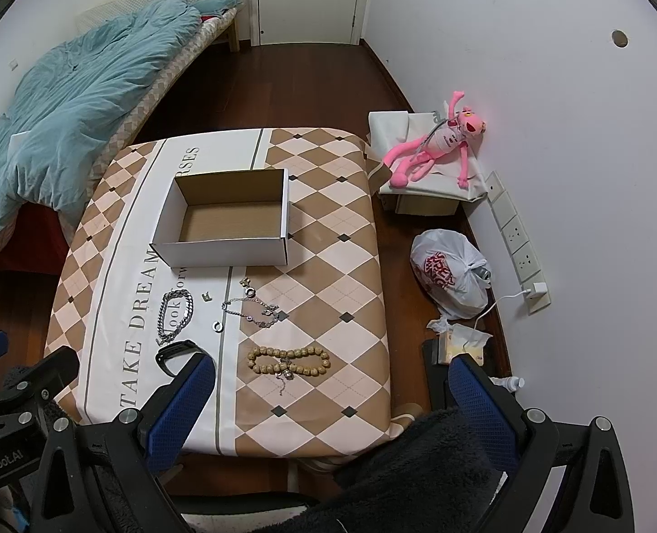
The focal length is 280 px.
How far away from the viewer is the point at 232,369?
0.31 meters

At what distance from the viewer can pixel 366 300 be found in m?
0.37

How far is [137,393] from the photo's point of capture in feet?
0.93

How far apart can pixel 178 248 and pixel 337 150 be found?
1.111 ft

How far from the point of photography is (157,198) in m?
0.43

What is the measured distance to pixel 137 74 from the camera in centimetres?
54.4

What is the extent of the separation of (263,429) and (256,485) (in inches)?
19.90

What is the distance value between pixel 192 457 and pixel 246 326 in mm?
598

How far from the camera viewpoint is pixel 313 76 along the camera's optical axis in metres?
1.52

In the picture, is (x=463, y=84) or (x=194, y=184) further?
(x=463, y=84)

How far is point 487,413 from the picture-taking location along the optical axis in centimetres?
7.1

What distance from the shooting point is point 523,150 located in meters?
0.58

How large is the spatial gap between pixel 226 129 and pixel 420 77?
0.98 metres

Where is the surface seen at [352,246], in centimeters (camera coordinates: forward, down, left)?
(40.5, -2.9, -3.5)

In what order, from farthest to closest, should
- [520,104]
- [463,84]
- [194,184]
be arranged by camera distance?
[463,84] > [520,104] > [194,184]

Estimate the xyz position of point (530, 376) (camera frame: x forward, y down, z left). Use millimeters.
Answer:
(590, 305, -570)

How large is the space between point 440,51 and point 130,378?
1.40 metres

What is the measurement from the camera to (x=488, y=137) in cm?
71.9

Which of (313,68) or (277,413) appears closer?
(277,413)

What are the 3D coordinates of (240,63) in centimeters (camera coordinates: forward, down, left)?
(161.7, -153.6, 66.4)

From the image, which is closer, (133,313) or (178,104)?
(133,313)

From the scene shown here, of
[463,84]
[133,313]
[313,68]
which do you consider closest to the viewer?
[133,313]

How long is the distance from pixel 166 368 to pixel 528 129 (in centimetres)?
92.9
